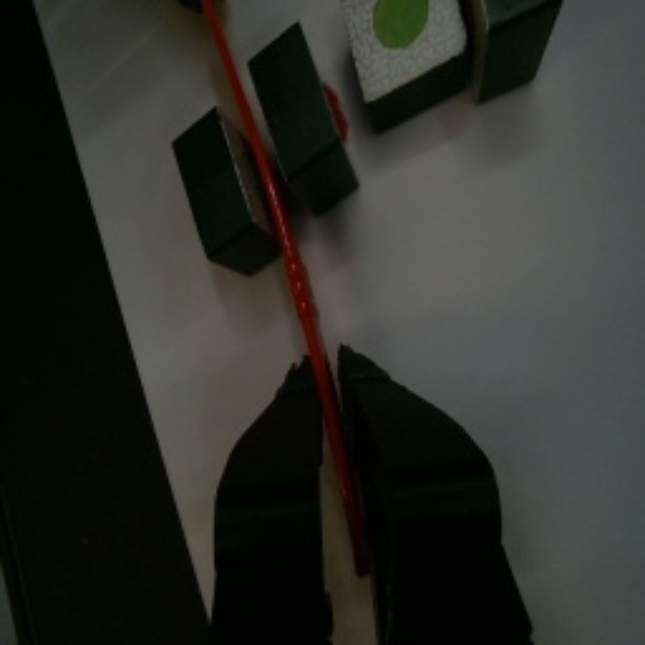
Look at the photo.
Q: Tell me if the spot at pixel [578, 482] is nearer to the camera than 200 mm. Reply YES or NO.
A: YES
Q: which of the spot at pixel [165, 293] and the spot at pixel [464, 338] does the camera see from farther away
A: the spot at pixel [165, 293]
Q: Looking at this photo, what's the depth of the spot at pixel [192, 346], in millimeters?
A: 167 mm
